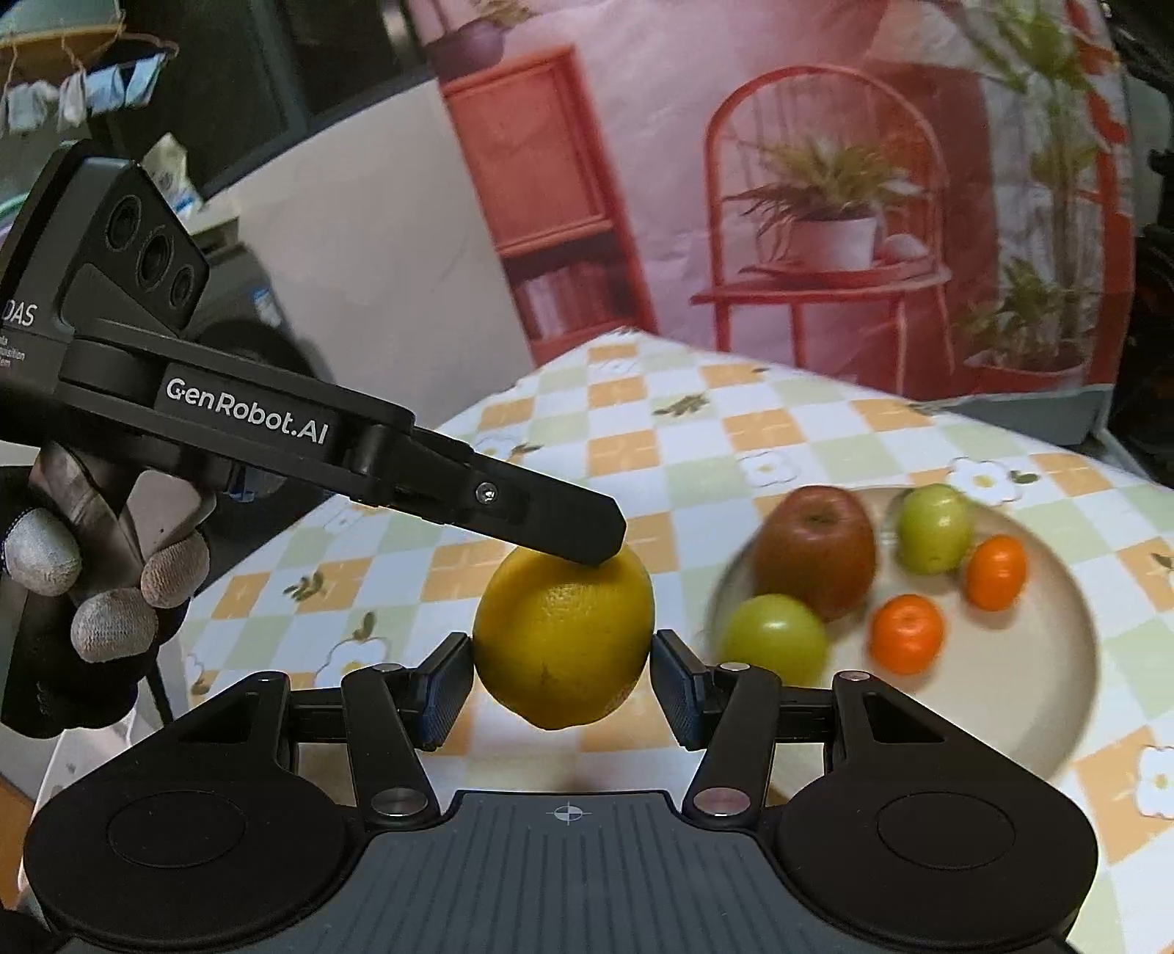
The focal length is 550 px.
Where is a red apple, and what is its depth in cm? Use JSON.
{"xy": [813, 555], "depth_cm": 21.8}
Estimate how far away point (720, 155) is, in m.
0.65
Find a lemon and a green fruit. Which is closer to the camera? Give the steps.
Lemon: at (560, 634), depth: about 12.4 cm
Green fruit: at (772, 630), depth: about 20.0 cm
Compare the depths: 12.4 < 20.0
Answer: lemon
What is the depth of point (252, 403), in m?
0.09
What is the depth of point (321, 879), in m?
0.04
